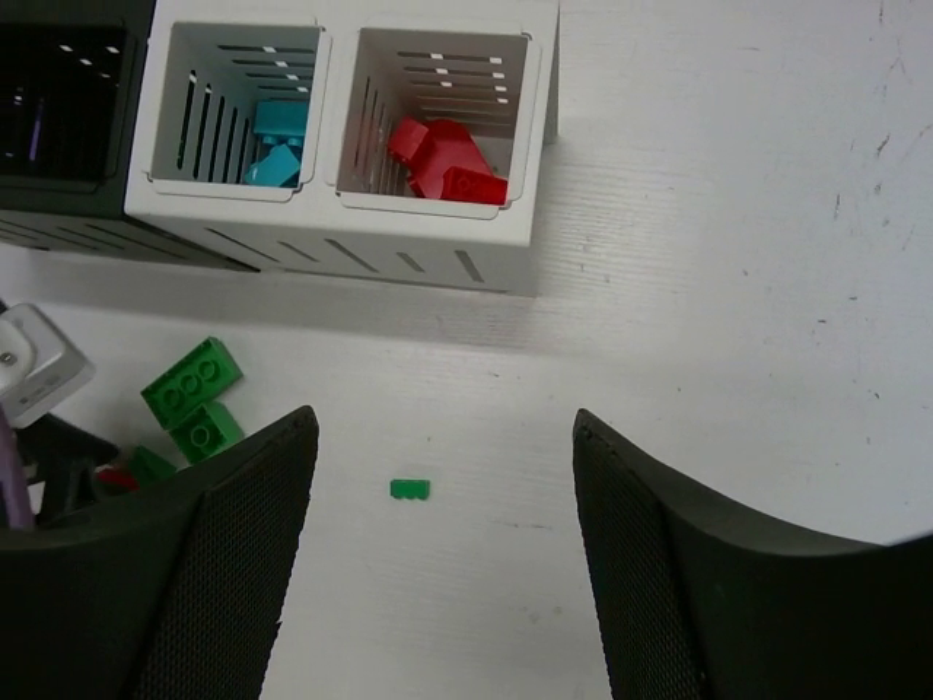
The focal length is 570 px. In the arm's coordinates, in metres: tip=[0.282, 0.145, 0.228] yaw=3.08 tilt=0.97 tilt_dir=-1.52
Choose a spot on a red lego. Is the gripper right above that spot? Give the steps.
Red lego: at (439, 146)
Where the gripper would land: (514, 411)
Offset right in the picture ≈ -0.036 m
Offset up in the picture ≈ 0.147 m
Picture right, in the arm's axes = (cos(yaw), sin(yaw)) = (cos(3.08), sin(3.08)) = (-0.998, 0.062)
Picture up, in the arm's axes = (-sin(yaw), cos(yaw)) = (-0.062, -0.998)
Move = offset right * picture right + offset up * picture up = -0.036 * (-0.998, 0.062) + 0.147 * (-0.062, -0.998) = (0.027, -0.149) m
New position = tip + move = (0.282, 0.145) + (0.027, -0.149) = (0.309, -0.004) m
Distance to move = sqrt(0.027^2 + (-0.149)^2) = 0.151 m
Lined up (within 0.02 m)? 0.151 >= 0.02, so no
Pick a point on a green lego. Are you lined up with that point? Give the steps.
Green lego: at (413, 489)
Where the gripper would land: (514, 411)
Offset right in the picture ≈ -0.063 m
Offset up in the picture ≈ -0.049 m
Picture right, in the arm's axes = (cos(yaw), sin(yaw)) = (cos(3.08), sin(3.08)) = (-0.998, 0.062)
Picture up, in the arm's axes = (-sin(yaw), cos(yaw)) = (-0.062, -0.998)
Move = offset right * picture right + offset up * picture up = -0.063 * (-0.998, 0.062) + (-0.049) * (-0.062, -0.998) = (0.066, 0.045) m
New position = tip + move = (0.282, 0.145) + (0.066, 0.045) = (0.348, 0.190) m
Distance to move = sqrt(0.066^2 + 0.045^2) = 0.080 m
Lined up (within 0.02 m)? 0.080 >= 0.02, so no
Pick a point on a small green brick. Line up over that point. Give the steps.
Small green brick: at (206, 372)
Where the gripper would land: (514, 411)
Offset right in the picture ≈ -0.207 m
Offset up in the picture ≈ 0.024 m
Picture right, in the arm's axes = (cos(yaw), sin(yaw)) = (cos(3.08), sin(3.08)) = (-0.998, 0.062)
Picture up, in the arm's axes = (-sin(yaw), cos(yaw)) = (-0.062, -0.998)
Move = offset right * picture right + offset up * picture up = -0.207 * (-0.998, 0.062) + 0.024 * (-0.062, -0.998) = (0.205, -0.037) m
New position = tip + move = (0.282, 0.145) + (0.205, -0.037) = (0.487, 0.108) m
Distance to move = sqrt(0.205^2 + (-0.037)^2) = 0.208 m
Lined up to begin with (within 0.02 m)? 0.208 >= 0.02, so no
